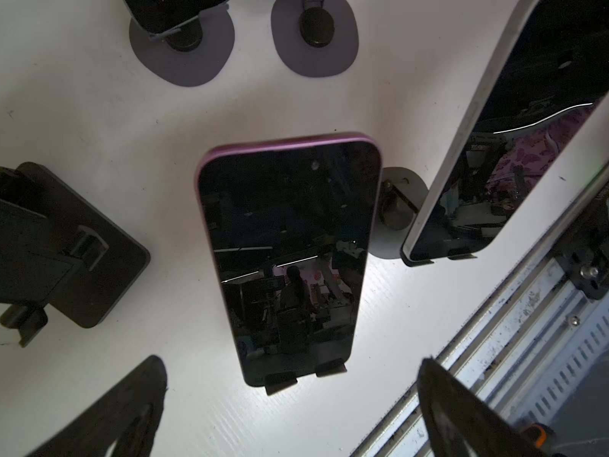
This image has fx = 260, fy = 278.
Q: TCP to the phone @ x=286, y=195, side/vertical/depth components?
1: 0 centimetres left; 5 centimetres up; 3 centimetres forward
2: 0 centimetres left; 5 centimetres down; 3 centimetres forward
A: 1
